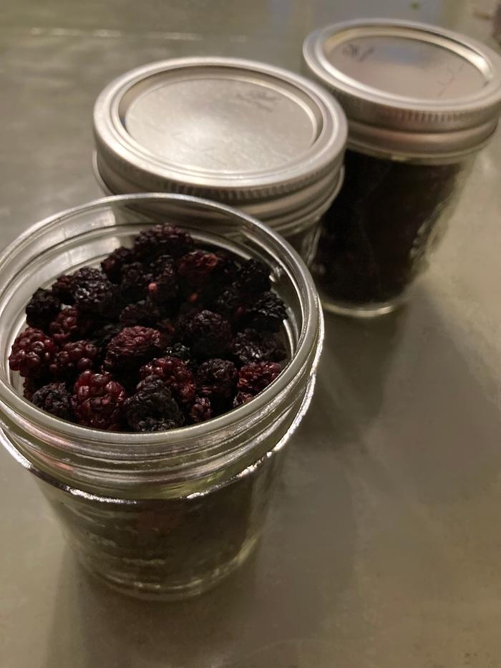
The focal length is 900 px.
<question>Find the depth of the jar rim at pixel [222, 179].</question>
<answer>about 24.1 cm</answer>
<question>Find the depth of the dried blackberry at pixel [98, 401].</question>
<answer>about 20.0 cm</answer>
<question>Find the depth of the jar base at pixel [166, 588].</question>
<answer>about 23.9 cm</answer>
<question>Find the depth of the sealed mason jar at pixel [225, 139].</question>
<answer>about 26.2 cm</answer>
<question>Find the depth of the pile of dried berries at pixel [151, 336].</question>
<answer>about 21.2 cm</answer>
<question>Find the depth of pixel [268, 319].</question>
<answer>about 22.4 cm</answer>
